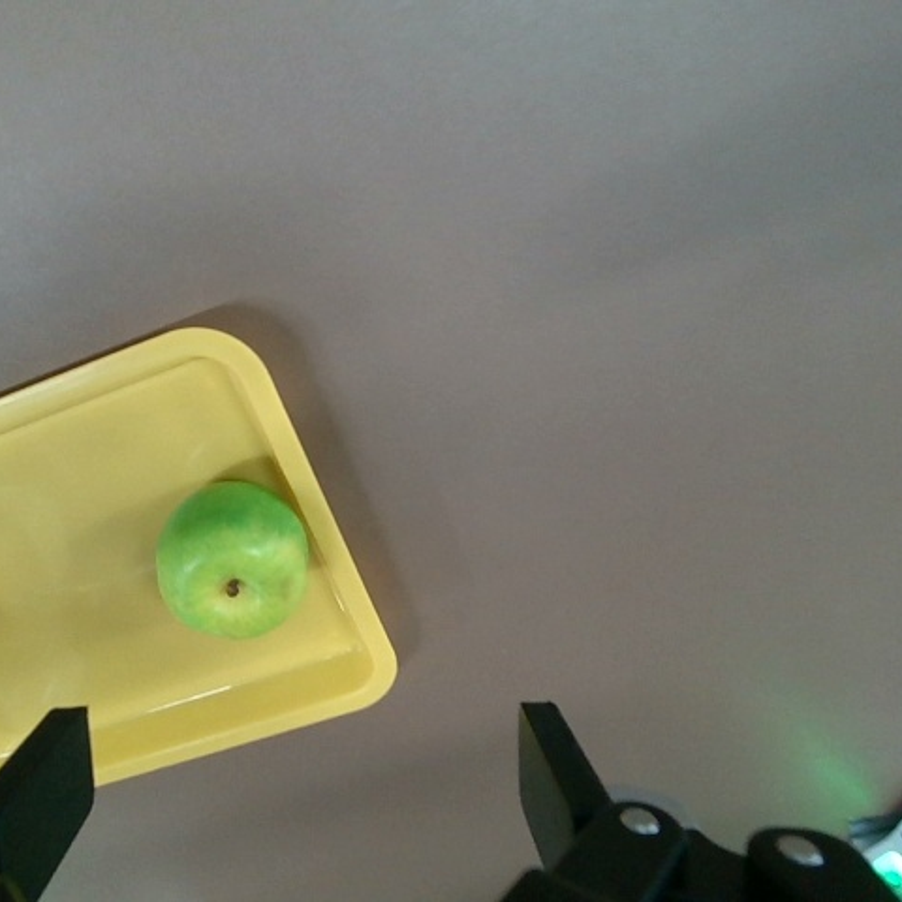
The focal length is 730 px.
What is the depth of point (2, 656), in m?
0.470
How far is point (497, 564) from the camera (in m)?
0.448
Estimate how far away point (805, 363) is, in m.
0.395
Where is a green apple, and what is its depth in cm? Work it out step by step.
Location: (233, 544)
Edges: (232, 482), (232, 637)
Apparent span = 637 - 482 = 155 px
Real span: about 8.0 cm
Distance = focal length * real span / apparent span = 730 * 8.0 / 155 = 37.7 cm
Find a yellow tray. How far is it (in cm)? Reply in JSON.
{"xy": [14, 515], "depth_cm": 42.0}
